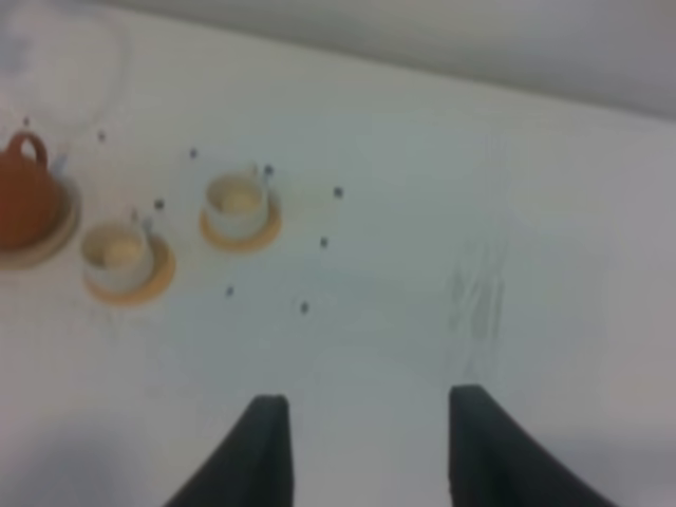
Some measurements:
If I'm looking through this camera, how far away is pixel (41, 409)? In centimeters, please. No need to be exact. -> 45
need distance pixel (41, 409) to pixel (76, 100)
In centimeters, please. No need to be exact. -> 31
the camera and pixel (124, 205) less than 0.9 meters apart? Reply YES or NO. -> YES
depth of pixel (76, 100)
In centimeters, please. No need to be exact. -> 62
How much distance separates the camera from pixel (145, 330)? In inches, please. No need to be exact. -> 19
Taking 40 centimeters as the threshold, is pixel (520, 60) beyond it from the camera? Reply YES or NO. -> YES
